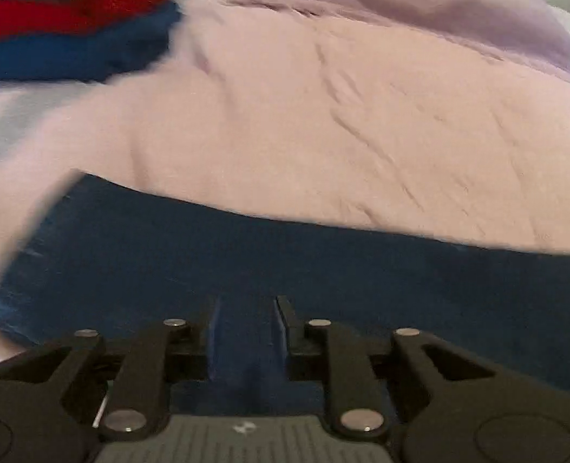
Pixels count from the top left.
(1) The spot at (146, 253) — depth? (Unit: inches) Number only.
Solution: 8.8
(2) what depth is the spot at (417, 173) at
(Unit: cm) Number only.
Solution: 31.1
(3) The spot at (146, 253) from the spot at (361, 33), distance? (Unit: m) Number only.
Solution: 0.435
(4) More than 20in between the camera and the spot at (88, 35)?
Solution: No.
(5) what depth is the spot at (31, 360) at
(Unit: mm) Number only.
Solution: 74
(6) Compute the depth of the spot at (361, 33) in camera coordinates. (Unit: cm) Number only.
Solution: 49.8
